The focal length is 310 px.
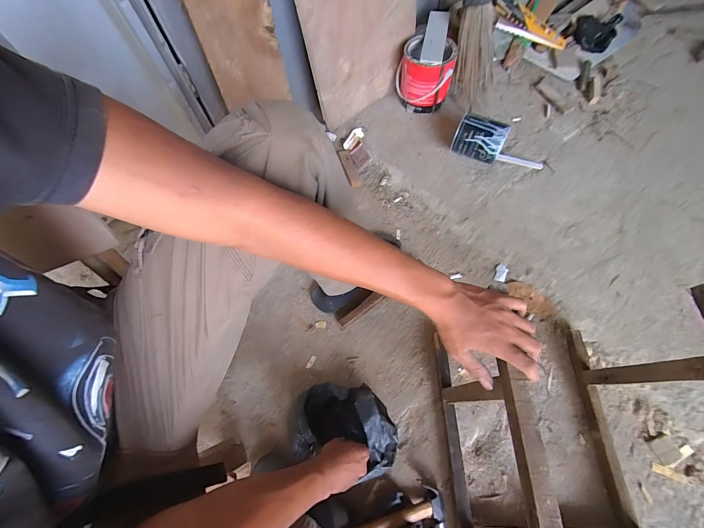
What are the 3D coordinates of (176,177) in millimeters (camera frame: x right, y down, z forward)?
(-125, -62, 217)

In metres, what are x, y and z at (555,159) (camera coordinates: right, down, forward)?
(0.587, -0.300, 0.881)

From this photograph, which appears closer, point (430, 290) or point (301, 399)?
point (430, 290)

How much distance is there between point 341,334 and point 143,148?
23.41 inches

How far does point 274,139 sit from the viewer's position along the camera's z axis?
0.309m

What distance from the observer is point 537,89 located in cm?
100.5

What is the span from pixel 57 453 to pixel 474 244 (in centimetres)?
80.5

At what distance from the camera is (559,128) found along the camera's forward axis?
36.46 inches

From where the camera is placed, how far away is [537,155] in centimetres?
88.8

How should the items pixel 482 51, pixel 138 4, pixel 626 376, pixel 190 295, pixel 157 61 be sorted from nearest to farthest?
pixel 190 295
pixel 626 376
pixel 138 4
pixel 157 61
pixel 482 51

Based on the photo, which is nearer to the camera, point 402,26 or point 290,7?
point 290,7

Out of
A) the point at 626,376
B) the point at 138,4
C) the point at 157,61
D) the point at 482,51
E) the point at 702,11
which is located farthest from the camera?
the point at 702,11

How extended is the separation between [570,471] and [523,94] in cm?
105.5

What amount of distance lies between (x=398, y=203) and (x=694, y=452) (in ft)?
2.669

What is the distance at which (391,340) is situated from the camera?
0.732 metres

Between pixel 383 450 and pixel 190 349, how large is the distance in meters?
0.425

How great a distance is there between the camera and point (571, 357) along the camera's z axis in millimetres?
669

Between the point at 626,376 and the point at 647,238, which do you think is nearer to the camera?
the point at 626,376

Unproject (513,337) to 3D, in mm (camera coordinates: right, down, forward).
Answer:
(193, 88, 365)

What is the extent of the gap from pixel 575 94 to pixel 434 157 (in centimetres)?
54.1

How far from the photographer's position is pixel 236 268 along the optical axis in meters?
0.346

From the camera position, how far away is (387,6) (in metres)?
0.852

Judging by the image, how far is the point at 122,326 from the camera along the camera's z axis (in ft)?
1.127
